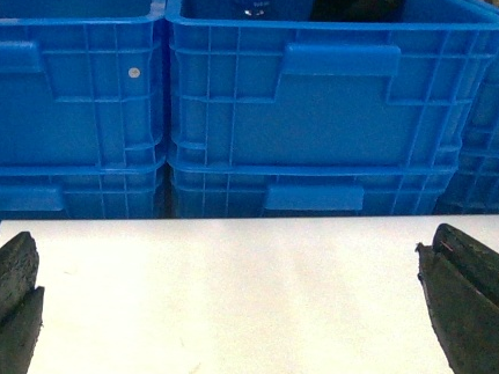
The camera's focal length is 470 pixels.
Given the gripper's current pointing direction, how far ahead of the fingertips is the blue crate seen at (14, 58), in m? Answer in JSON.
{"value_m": 0.311}
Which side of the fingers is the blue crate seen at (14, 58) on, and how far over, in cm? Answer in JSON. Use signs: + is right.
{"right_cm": -16.0}
